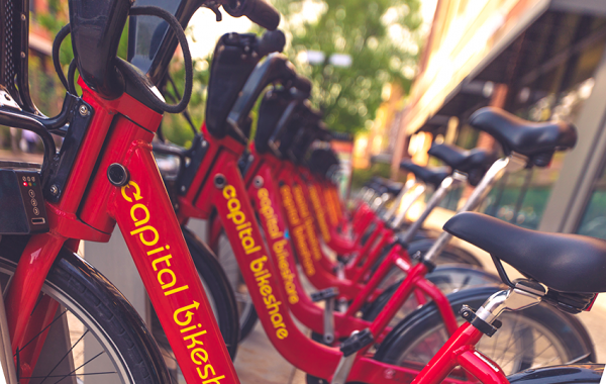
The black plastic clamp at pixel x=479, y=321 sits 675mm from the camera.
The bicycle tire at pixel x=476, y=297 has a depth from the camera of 997mm.
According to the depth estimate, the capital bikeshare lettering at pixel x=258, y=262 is 1117mm from the camera.
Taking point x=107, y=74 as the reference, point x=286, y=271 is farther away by 737mm.
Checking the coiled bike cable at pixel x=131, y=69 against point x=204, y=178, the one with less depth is the coiled bike cable at pixel x=131, y=69.
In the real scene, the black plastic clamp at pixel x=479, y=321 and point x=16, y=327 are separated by 761mm, point to point.
